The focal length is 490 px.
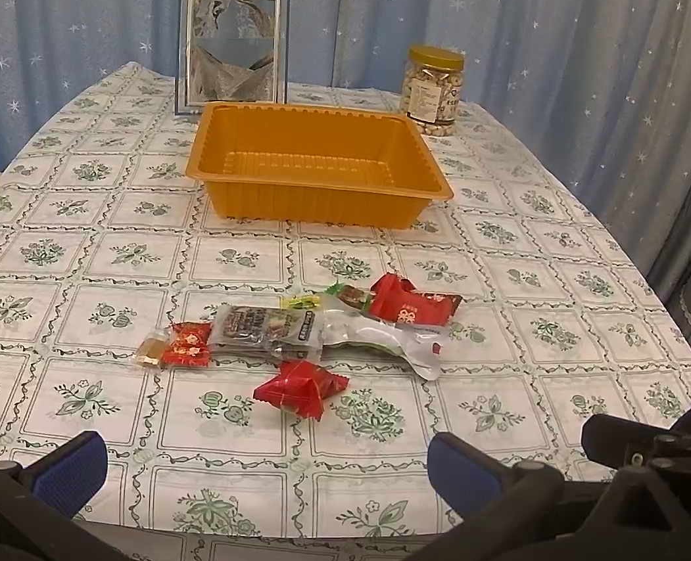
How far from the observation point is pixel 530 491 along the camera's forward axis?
0.08 meters

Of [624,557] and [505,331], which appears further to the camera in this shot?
[505,331]

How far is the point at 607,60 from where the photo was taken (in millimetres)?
963

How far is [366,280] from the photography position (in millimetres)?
466

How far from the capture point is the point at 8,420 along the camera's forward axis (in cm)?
27.5

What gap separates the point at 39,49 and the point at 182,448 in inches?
39.34

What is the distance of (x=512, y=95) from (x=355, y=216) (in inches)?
32.44

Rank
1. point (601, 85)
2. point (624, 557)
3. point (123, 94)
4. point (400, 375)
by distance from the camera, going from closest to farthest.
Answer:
1. point (624, 557)
2. point (400, 375)
3. point (123, 94)
4. point (601, 85)

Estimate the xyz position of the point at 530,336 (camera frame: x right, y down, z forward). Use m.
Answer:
(0.177, 0.049, 0.440)

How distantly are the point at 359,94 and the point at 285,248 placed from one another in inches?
22.40

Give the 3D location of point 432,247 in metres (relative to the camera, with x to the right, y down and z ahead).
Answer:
(0.095, -0.037, 0.530)

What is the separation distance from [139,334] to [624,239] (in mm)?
1508

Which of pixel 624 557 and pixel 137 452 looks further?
pixel 137 452

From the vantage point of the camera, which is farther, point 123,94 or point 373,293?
point 123,94

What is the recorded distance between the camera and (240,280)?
1.432 ft

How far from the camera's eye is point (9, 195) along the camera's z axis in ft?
1.61

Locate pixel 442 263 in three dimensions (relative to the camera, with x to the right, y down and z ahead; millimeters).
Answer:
(102, -19, 509)

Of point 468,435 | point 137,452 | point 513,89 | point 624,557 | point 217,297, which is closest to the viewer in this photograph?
point 624,557

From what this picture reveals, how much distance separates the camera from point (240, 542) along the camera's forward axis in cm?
25.8

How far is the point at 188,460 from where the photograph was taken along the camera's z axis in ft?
0.94

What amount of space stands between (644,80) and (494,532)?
143.8cm

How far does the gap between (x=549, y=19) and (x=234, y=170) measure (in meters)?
0.90

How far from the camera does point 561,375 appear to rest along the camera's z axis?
1.329 ft
